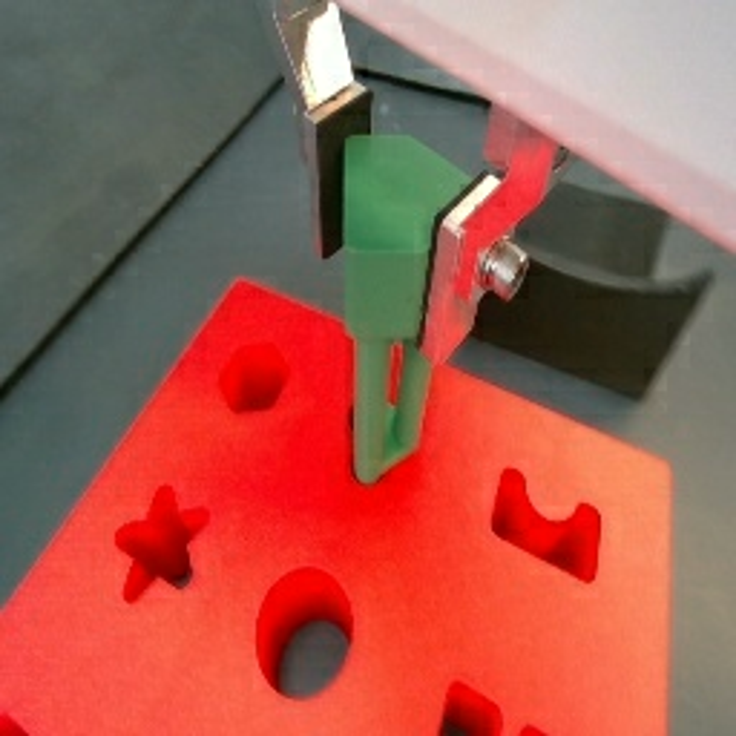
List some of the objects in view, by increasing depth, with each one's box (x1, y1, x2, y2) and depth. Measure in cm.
red shape sorter board: [0, 282, 670, 736], 17.6 cm
black curved plastic part: [474, 184, 713, 397], 25.4 cm

